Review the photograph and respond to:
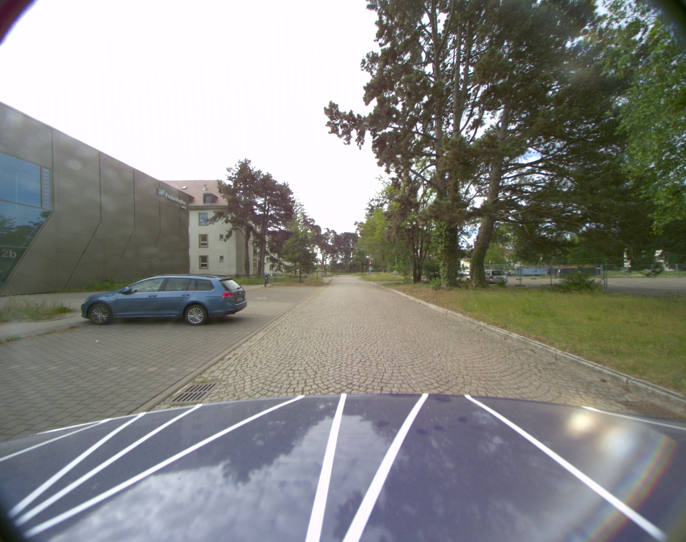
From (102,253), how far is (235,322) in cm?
1651

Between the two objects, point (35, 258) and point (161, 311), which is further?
point (35, 258)

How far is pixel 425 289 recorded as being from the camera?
1597cm

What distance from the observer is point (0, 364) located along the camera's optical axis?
4.39 m

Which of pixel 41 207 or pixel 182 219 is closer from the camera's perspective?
pixel 41 207

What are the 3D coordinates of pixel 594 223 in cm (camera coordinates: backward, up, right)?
(-1042, 216, 1081)

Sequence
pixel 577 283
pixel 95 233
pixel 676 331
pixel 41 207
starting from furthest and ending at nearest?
pixel 95 233 > pixel 41 207 > pixel 577 283 > pixel 676 331

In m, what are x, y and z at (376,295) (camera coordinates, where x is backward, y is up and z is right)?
(-16.32, -1.48, 2.20)

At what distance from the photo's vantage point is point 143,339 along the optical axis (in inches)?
240

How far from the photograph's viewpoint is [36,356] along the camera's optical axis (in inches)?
191

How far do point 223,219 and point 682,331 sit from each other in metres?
43.9

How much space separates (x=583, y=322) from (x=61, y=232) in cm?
2505

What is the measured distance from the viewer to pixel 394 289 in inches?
751

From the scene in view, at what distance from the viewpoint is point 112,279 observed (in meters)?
18.0

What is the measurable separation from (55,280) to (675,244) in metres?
29.9

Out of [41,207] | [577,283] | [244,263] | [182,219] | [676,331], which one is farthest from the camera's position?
[244,263]

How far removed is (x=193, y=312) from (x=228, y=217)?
31809 mm

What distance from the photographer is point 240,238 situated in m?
40.1

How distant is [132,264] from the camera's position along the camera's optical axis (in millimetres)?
19581

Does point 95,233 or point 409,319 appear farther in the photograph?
point 95,233

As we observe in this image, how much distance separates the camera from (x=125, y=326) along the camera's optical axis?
293 inches

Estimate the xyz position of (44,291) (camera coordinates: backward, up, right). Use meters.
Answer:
(-13.87, -1.04, -17.25)

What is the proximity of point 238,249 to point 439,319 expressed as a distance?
3715cm
